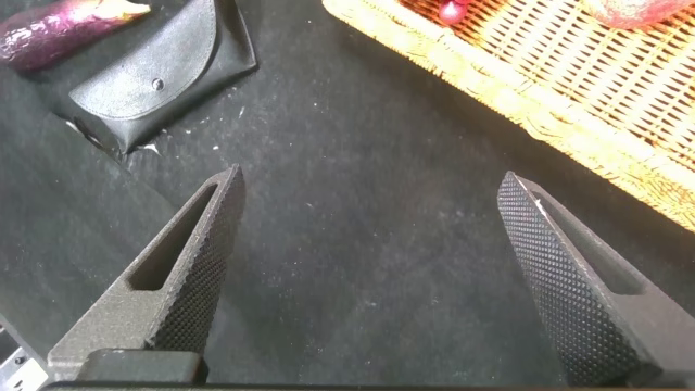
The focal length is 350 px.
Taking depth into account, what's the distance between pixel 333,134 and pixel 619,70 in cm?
approximately 20.8 cm
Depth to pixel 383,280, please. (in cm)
approximately 28.0 cm
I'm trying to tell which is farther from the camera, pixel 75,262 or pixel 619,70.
pixel 75,262
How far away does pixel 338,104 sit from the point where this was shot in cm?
approximately 29.5 cm
